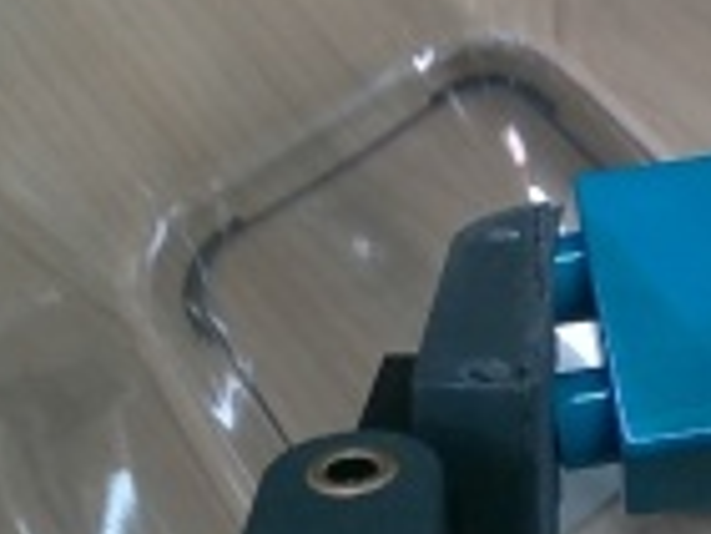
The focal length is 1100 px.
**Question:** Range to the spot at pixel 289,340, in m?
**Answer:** 0.27 m

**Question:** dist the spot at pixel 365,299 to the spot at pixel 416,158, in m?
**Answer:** 0.04 m

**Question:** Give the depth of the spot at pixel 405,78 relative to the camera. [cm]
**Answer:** 29 cm

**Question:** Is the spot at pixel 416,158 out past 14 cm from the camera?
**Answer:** yes

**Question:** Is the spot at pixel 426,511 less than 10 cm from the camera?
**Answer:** yes

